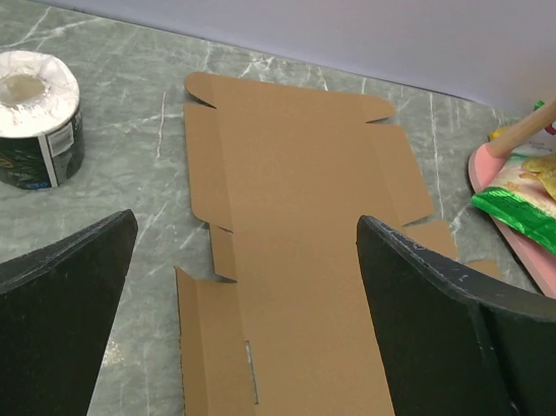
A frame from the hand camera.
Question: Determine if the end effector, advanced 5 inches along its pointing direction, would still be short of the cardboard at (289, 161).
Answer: yes

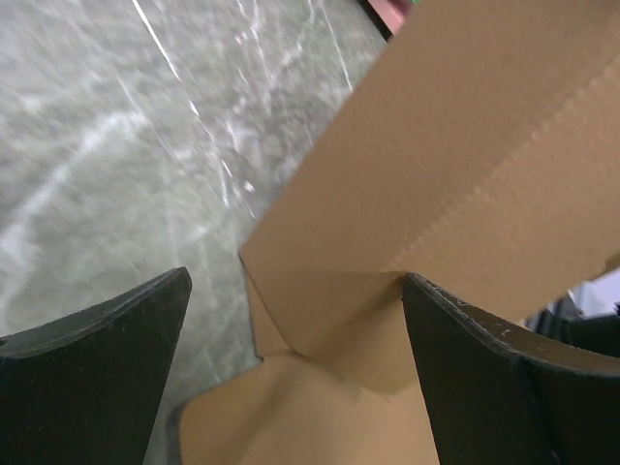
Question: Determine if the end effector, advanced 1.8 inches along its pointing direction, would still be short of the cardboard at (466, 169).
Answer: no

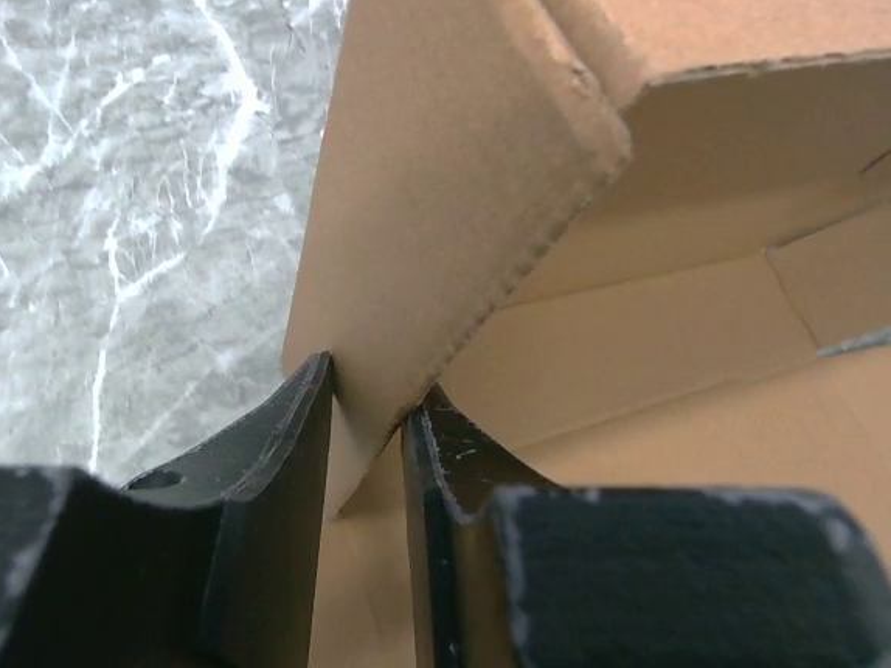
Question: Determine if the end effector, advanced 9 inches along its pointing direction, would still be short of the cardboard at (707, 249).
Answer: no

